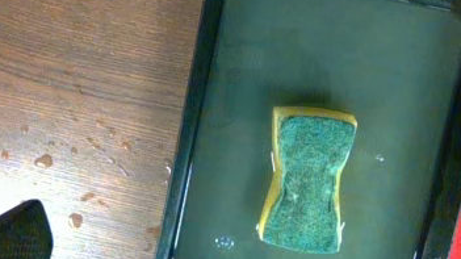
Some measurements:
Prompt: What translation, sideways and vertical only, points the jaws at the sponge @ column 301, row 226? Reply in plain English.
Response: 2.6 cm to the right and 14.9 cm down, then it's aligned.

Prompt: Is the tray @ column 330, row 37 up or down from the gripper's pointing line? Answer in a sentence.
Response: In gripper coordinates, pointing straight at the tray @ column 330, row 37 requires the gripper to move down.

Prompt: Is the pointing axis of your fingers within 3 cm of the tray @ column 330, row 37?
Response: No

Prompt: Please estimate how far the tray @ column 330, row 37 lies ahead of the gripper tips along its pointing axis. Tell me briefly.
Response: About 21.3 cm along the axis.

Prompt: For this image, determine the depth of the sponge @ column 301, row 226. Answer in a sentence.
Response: The sponge @ column 301, row 226 sits about 28.7 cm away.

